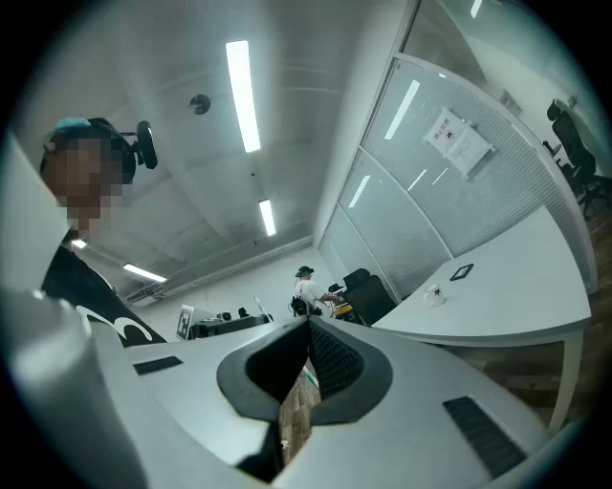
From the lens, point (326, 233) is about 11.9 ft away.
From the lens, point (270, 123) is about 6.7 ft away.
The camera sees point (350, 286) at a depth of 5.4 ft.
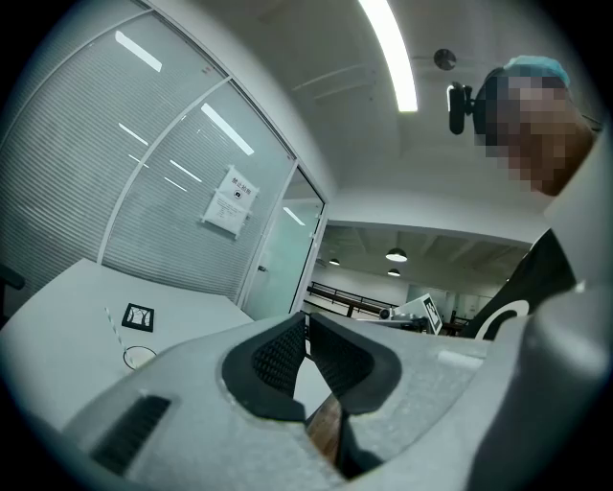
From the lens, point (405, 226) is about 6.1 ft away.
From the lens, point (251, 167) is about 3.9 ft away.
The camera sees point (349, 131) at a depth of 6.9 ft.
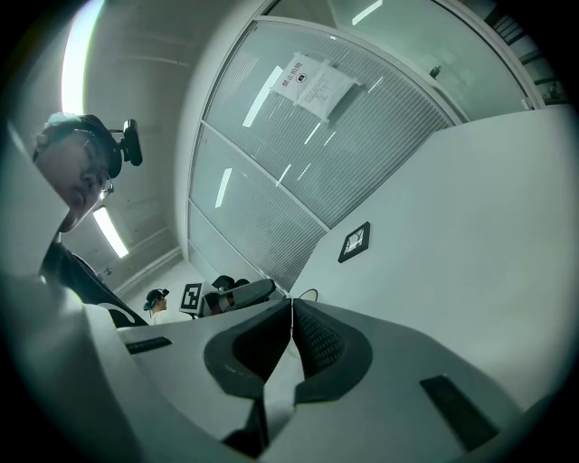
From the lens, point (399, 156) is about 2.1 ft away.
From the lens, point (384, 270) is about 0.8 ft away.
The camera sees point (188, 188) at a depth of 5.3 ft.
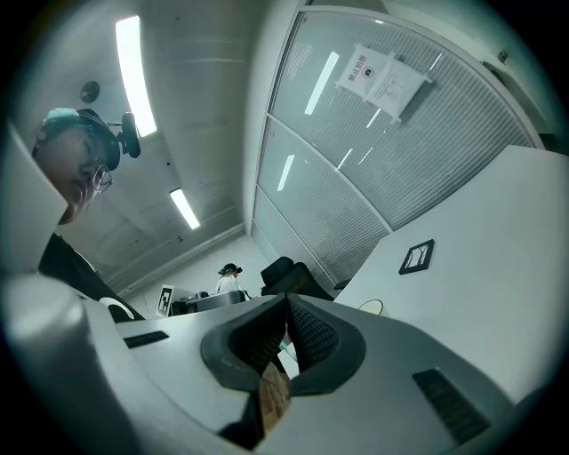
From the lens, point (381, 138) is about 2.1 ft away.
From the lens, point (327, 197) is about 4.1 ft away.
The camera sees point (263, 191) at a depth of 7.1 ft.
